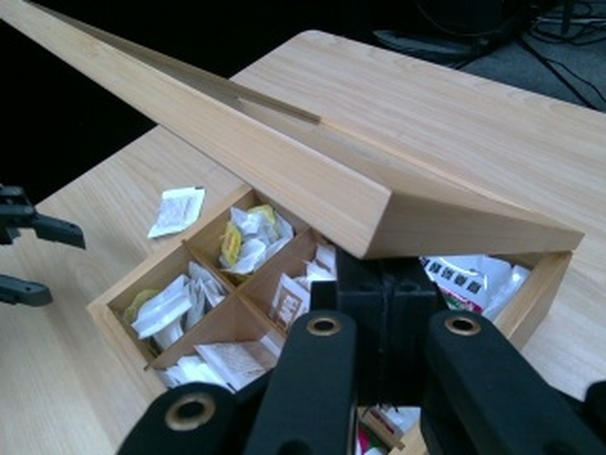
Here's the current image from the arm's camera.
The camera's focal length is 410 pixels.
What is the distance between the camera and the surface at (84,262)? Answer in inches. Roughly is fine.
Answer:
It's roughly 17 in from the lens.
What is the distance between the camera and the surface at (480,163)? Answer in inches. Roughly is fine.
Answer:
It's roughly 15 in from the lens.
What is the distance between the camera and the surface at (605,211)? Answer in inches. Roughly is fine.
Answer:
It's roughly 13 in from the lens.
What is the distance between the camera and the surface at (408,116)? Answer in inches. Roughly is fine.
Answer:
It's roughly 18 in from the lens.
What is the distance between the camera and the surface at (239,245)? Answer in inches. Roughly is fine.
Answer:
It's roughly 12 in from the lens.
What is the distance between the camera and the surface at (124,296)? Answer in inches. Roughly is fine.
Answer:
It's roughly 12 in from the lens.
